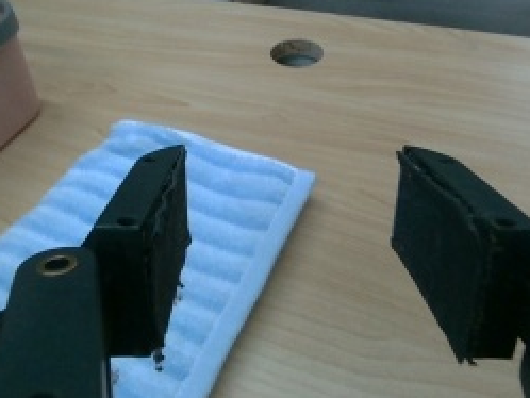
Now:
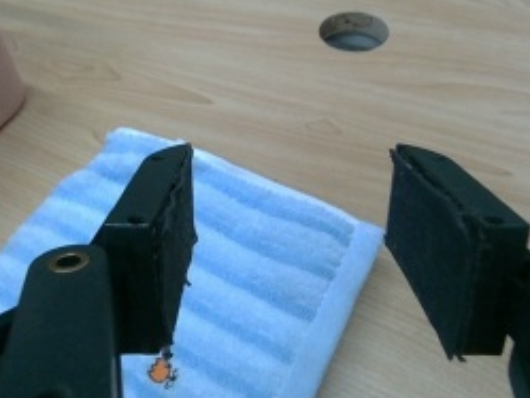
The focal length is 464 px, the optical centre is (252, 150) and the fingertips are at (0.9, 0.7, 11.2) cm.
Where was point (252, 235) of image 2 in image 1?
[224, 184]
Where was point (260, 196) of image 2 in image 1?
[229, 159]
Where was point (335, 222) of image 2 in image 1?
[282, 170]
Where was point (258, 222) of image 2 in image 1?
[228, 176]
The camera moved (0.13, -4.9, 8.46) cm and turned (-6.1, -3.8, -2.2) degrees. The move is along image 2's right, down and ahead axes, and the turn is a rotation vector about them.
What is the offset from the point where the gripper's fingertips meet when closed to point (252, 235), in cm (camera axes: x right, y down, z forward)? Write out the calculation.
In image 1: (224, 184)
Lens distortion: small
Corrected for the turn = (224, 184) rotated by (6.1, 3.8, 2.2) degrees = (255, 134)
Disparity in y = 134 − 235 = -101 px
Pixels from centre = 134 − 150 = -16 px
Depth = (focal length × move down − pixels from centre × move ahead) / disparity = (464 × (-4.9) − (-16) × 8.46) / (-101) = (-2273.6 − (-135.36)) / (-101) = -2138.24 / (-101) = 21.2 cm
Right of the camera = (x − centre x) × depth / focal length = (252 − 252) × 21.2 / 464 = 0.0 cm
Down from the camera = (y − centre y) × depth / focal length = (235 − 150) × 21.2 / 464 = 3.9 cm
From the fingertips = (right, down, depth) − fingertips = (0.0, 3.9, 21.2) − (0.9, 0.7, 11.2) = (-0.9, 3.2, 10.0) cm
Between the fingers? no
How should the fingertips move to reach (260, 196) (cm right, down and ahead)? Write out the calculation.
In image 1: (229, 159)
Lens distortion: small
Corrected for the turn = (229, 159) rotated by (6.1, 3.8, 2.2) degrees = (260, 109)
Disparity in y = 109 − 196 = -87 px
Pixels from centre = 109 − 150 = -41 px
Depth = (focal length × move down − pixels from centre × move ahead) / disparity = (464 × (-4.9) − (-41) × 8.46) / (-87) = (-2273.6 − (-346.86)) / (-87) = -1926.74 / (-87) = 22.1 cm
Right of the camera = (x − centre x) × depth / focal length = (260 − 252) × 22.1 / 464 = 0.4 cm
Down from the camera = (y − centre y) × depth / focal length = (196 − 150) × 22.1 / 464 = 2.2 cm
From the fingertips = (right, down, depth) − fingertips = (0.4, 2.2, 22.1) − (0.9, 0.7, 11.2) = (-0.5, 1.5, 10.9) cm
Between the fingers? no
